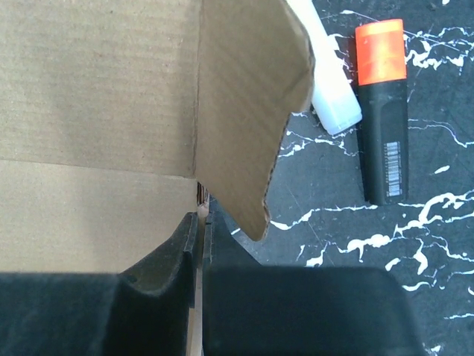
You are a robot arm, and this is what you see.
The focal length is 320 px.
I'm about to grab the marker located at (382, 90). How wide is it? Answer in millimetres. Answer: Probably around 25 millimetres.
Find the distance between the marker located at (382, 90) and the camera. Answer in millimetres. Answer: The camera is 182 millimetres from the marker located at (382, 90).
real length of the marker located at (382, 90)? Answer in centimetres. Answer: 10.4 centimetres, roughly.
